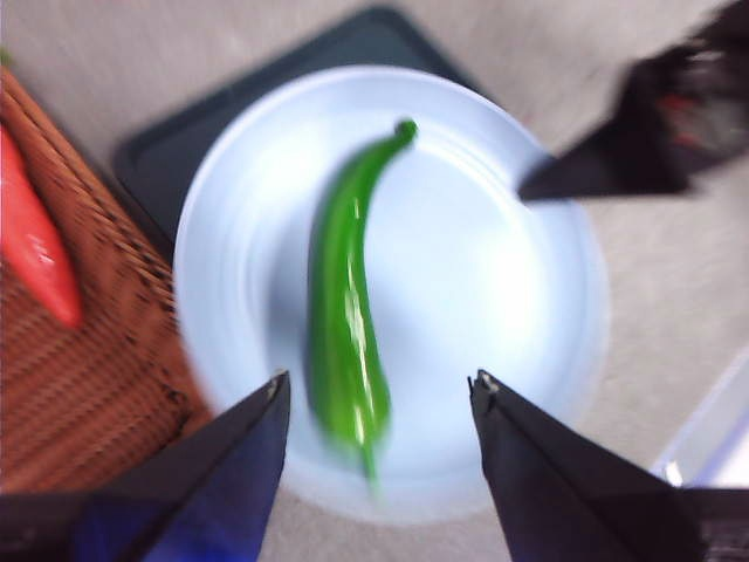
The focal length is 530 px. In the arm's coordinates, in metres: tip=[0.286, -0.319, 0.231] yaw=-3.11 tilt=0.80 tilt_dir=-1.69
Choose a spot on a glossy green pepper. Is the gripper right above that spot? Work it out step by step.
Glossy green pepper: at (349, 397)
Spot straight below the gripper: (331, 471)
Gap right in the image ≈ 0.000 m
Gap up in the image ≈ 0.018 m
Image right, in the arm's axes = (cos(yaw), sin(yaw)) = (cos(-3.11), sin(-3.11)) = (-1.000, -0.032)
Image up, in the arm's axes = (-sin(yaw), cos(yaw)) = (0.032, -1.000)
Move = gap right × image right + gap up × image up = 0.000 × (-1.000, -0.032) + 0.018 × (0.032, -1.000) = (0.001, -0.018) m
New position = tip + move = (0.286, -0.319) + (0.001, -0.018) = (0.287, -0.337) m
Distance to move = √(0.001² + (-0.018)²) = 0.018 m
Lined up (within 0.02 m)? 0.018 < 0.02, so yes
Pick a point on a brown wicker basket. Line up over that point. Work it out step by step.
Brown wicker basket: at (95, 397)
Spot straight below the gripper: (331, 471)
Gap right in the image ≈ -0.137 m
Gap up in the image ≈ 0.036 m
Image right, in the arm's axes = (cos(yaw), sin(yaw)) = (cos(-3.11), sin(-3.11)) = (-1.000, -0.032)
Image up, in the arm's axes = (-sin(yaw), cos(yaw)) = (0.032, -1.000)
Move = gap right × image right + gap up × image up = -0.137 × (-1.000, -0.032) + 0.036 × (0.032, -1.000) = (0.138, -0.032) m
New position = tip + move = (0.286, -0.319) + (0.138, -0.032) = (0.424, -0.351) m
Distance to move = √(0.138² + (-0.032)²) = 0.142 m
Lined up to begin with (within 0.02 m)? 0.142 ≥ 0.02, so no
